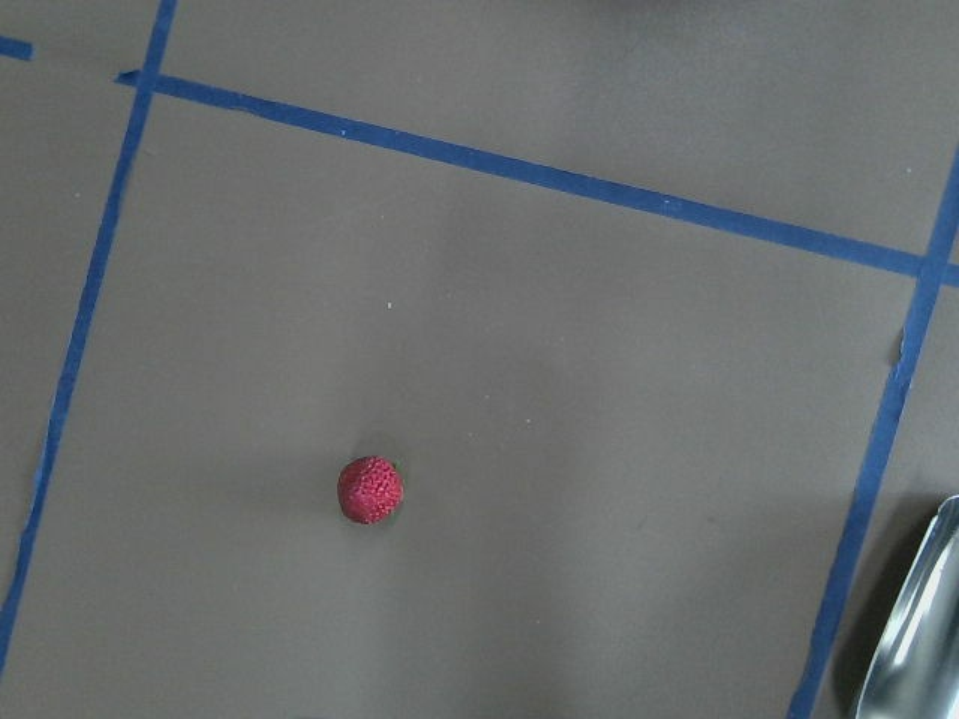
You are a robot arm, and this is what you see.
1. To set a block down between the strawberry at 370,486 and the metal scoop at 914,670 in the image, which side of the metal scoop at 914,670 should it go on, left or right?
Left.
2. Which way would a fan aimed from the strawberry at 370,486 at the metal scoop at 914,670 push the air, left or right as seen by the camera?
Right.
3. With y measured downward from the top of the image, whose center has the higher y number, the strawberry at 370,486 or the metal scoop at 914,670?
The metal scoop.
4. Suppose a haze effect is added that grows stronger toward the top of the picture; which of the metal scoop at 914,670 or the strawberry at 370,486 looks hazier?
The strawberry.
